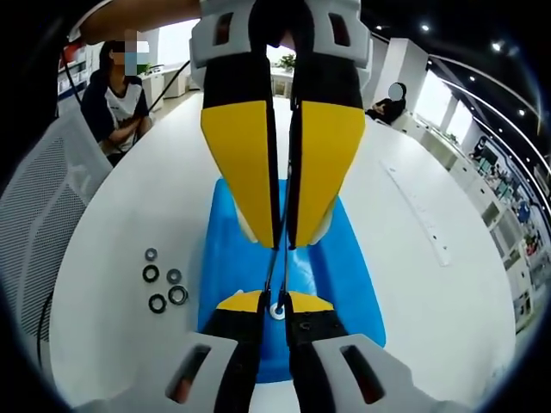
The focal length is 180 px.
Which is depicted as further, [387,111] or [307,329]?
[387,111]

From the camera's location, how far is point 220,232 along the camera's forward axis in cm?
17.7

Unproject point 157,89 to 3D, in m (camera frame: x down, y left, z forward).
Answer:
(-2.181, 2.147, 2.195)

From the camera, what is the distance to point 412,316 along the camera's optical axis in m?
0.144

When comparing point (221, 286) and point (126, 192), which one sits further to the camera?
point (126, 192)

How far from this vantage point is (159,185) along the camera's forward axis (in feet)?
0.716

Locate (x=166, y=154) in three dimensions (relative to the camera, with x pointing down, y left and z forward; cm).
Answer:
(-10.0, 19.8, 27.1)

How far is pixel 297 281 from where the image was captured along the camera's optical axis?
0.532ft

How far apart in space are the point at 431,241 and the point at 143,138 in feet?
2.046

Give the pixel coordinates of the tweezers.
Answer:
(271, 271)

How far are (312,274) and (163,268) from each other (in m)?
0.149

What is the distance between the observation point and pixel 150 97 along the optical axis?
6.899ft

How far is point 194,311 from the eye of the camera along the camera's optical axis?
127 millimetres

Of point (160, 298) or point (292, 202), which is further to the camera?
point (160, 298)

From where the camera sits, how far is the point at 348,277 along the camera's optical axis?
0.140 metres

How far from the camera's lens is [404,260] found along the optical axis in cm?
20.0

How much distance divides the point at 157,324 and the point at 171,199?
6.04 inches

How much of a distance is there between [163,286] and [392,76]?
4509 mm
